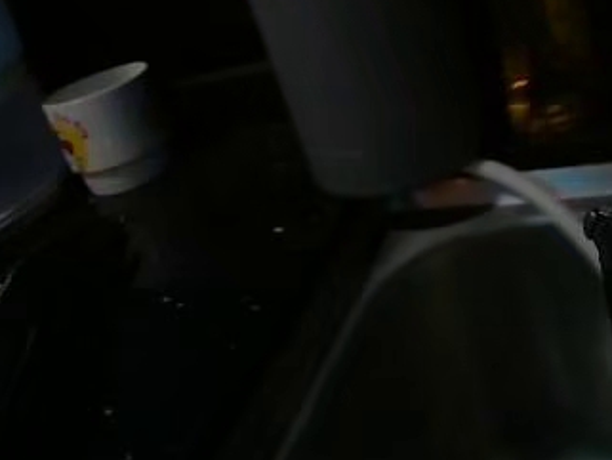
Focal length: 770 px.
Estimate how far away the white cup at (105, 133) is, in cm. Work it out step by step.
Real size ≈ 7.6 cm
Endpoints: (63, 151), (155, 114)
Size in the image = √((155 − 63)² + (151 − 114)²) = 99 px
Distance from the camera = focal length × real size ÷ size in the image = 770 × 7.6 ÷ 99 = 59.1 cm
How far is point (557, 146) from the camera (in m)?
0.457
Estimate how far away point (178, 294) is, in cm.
41.8
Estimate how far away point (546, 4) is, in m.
0.432
